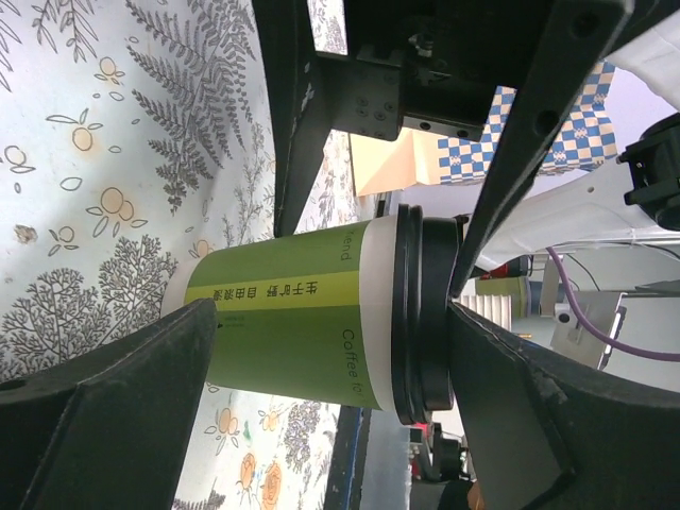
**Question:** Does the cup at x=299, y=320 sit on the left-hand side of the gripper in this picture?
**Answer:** yes

